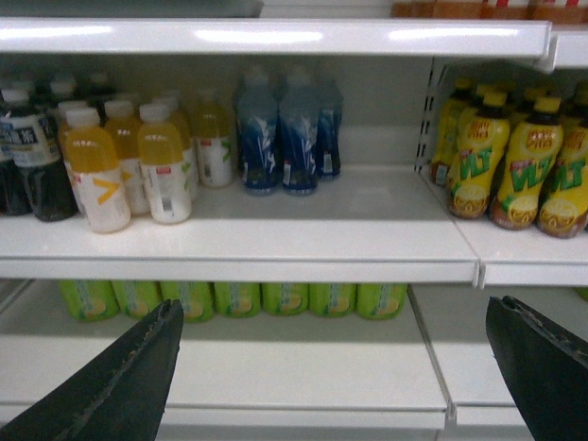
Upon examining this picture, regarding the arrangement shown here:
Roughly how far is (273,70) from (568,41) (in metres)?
0.42

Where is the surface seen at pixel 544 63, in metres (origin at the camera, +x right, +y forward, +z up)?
(0.257, 0.383, 0.161)

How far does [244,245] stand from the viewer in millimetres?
557

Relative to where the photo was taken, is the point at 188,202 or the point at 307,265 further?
the point at 188,202

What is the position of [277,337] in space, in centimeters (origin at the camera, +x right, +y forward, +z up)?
(-3.3, 73.9, -23.0)

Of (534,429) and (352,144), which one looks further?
(352,144)

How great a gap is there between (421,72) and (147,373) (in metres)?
0.76

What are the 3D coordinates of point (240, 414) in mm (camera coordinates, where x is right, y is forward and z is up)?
(-88, 618, -321)

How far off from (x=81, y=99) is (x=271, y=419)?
0.62 metres

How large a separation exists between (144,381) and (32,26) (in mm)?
438

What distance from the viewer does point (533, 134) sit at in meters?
0.52

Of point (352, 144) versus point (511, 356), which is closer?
point (511, 356)

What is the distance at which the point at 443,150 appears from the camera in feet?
2.34

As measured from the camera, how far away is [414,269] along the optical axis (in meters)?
0.53

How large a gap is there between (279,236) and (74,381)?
51.3 cm

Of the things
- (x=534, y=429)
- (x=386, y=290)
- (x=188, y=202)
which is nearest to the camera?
(x=534, y=429)

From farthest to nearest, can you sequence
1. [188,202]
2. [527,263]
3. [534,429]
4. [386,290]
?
[386,290]
[188,202]
[527,263]
[534,429]

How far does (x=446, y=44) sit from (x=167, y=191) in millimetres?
420

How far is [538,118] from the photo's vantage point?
52.2 centimetres

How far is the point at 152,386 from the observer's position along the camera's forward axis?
8.3 cm

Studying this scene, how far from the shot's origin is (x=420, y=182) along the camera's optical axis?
75.5 centimetres

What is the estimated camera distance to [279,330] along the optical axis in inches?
29.65

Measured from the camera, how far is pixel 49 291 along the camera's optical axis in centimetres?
87.0
